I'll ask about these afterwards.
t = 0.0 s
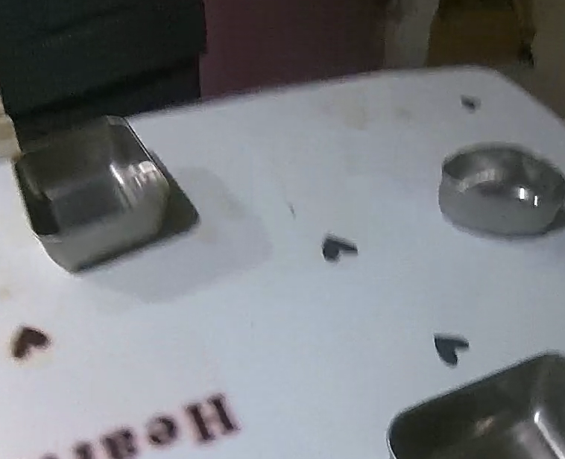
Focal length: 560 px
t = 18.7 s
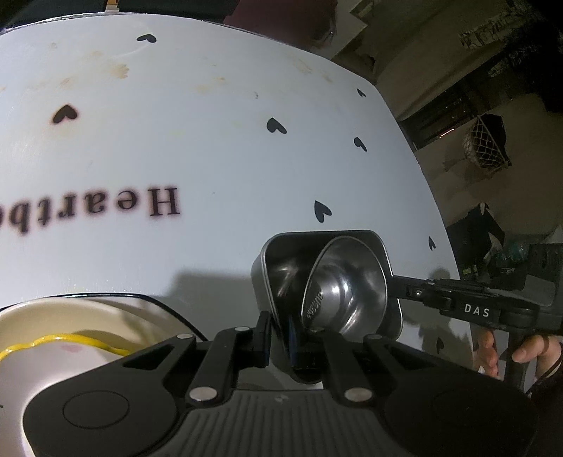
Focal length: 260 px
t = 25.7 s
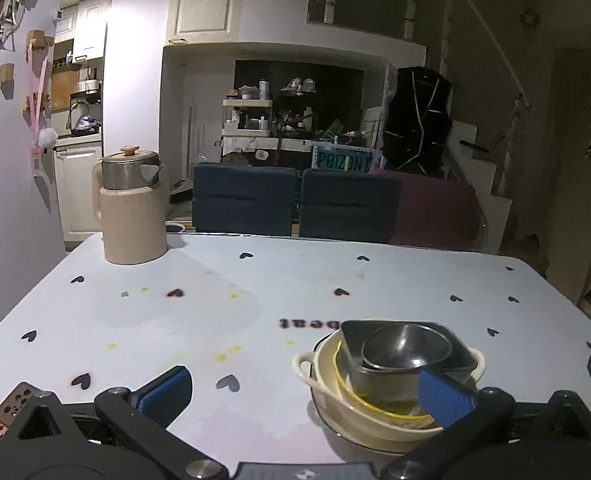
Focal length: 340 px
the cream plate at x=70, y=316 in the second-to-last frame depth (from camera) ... 8.7 centimeters
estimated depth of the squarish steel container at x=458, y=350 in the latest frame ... 31.4 centimeters
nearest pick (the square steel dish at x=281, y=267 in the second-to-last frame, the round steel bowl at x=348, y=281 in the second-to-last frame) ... the square steel dish
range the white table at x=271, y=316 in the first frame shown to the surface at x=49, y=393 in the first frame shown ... 15.4 centimeters
